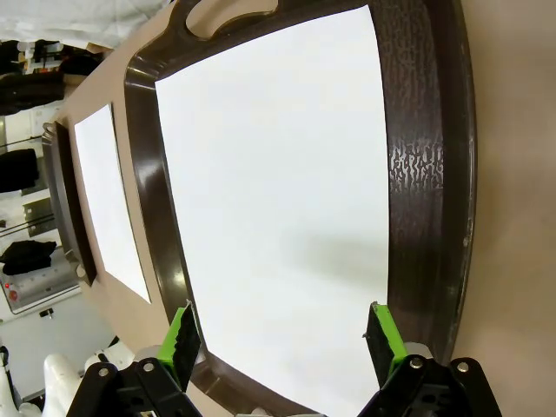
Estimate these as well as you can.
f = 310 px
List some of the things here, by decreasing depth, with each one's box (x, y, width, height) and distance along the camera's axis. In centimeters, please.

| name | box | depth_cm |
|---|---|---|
| brown plastic tray | [43, 122, 54, 164] | 69.5 |
| white paper sheet | [75, 105, 75, 198] | 42.3 |
| white paper sheet | [156, 7, 232, 410] | 19.0 |
| brown plastic tray | [124, 0, 353, 415] | 11.8 |

